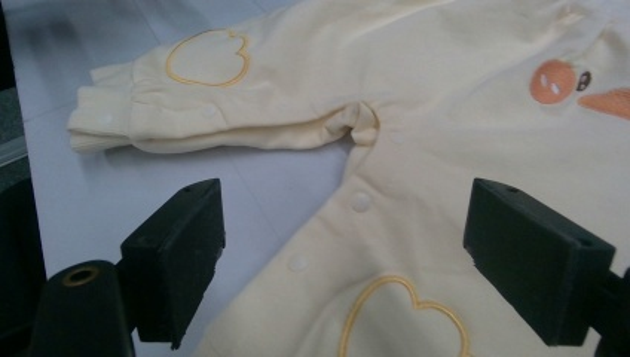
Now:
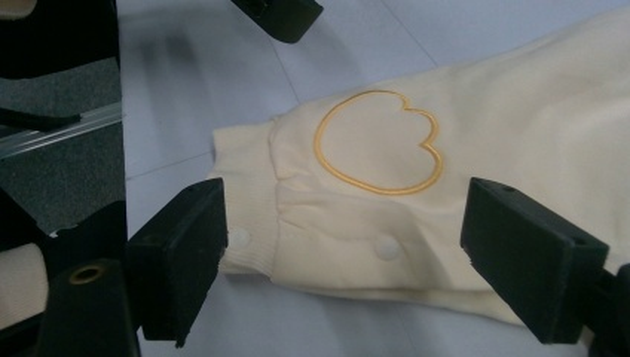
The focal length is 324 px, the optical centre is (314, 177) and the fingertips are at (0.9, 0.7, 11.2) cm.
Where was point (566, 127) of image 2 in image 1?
[342, 36]
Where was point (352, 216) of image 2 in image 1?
[185, 95]
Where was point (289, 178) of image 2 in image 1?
[141, 81]
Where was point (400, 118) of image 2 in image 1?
[224, 42]
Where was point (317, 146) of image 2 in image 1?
[167, 67]
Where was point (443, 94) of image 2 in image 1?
[258, 25]
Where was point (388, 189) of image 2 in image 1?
[216, 83]
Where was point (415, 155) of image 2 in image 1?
[232, 60]
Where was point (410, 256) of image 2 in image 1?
[224, 113]
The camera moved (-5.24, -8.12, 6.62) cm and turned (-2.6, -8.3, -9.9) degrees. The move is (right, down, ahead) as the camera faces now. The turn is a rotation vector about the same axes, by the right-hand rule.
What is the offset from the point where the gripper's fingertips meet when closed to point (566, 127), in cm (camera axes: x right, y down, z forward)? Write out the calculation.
In image 1: (342, 36)
Lens distortion: small
With the camera's turn undone = (342, 36) rotated by (2.6, 8.3, 9.9) degrees = (418, 25)
Parallax in x = 418 − 566 = -148 px
Pixels from centre = 418 − 314 = 104 px
Depth = (focal length × move right − pixels from centre × move ahead) / parallax = (324 × (-5.24) − 104 × 6.62) / (-148) = (-1697.76 − 688.48) / (-148) = -2386.24 / (-148) = 16.1 cm
Right of the camera ≈ 12.7 cm
Down from the camera ≈ -2.5 cm
From the fingertips = (right, down, depth) − fingertips = (12.7, -2.5, 16.1) − (0.9, 0.7, 11.2) = (11.8, -3.2, 4.9) cm
Between the fingers? no
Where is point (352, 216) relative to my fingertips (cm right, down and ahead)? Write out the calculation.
In image 1: (185, 95)
Lens distortion: small
With the camera's turn undone = (185, 95) rotated by (2.6, 8.3, 9.9) degrees = (252, 67)
Parallax in y = 67 − 216 = -149 px
Pixels from centre = 67 − 177 = -110 px
Depth = (focal length × move down − pixels from centre × move ahead) / parallax = (324 × (-8.12) − (-110) × 6.62) / (-149) = (-2630.88 − (-728.2)) / (-149) = -1902.68 / (-149) = 12.8 cm
Right of the camera = (x − centre x) × depth / focal length = (352 − 314) × 12.8 / 324 = 1.5 cm
Down from the camera = (y − centre y) × depth / focal length = (216 − 177) × 12.8 / 324 = 1.5 cm
From the fingertips = (right, down, depth) − fingertips = (1.5, 1.5, 12.8) − (0.9, 0.7, 11.2) = (0.6, 0.8, 1.6) cm
Between the fingers? maybe
